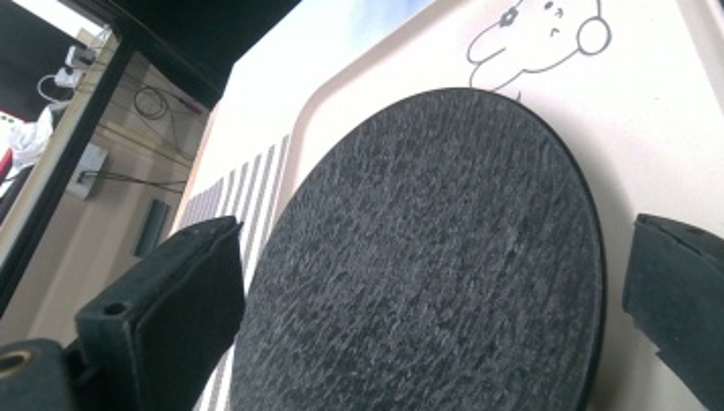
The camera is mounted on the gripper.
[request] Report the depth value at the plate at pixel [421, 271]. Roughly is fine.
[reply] Looks like 19cm.
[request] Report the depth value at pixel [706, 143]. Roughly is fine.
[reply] Looks like 14cm.
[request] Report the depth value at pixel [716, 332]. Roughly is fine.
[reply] Looks like 7cm.
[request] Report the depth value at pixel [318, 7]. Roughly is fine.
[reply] Looks like 48cm.
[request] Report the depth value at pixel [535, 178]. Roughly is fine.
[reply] Looks like 16cm.
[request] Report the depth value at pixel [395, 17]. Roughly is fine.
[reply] Looks like 34cm.
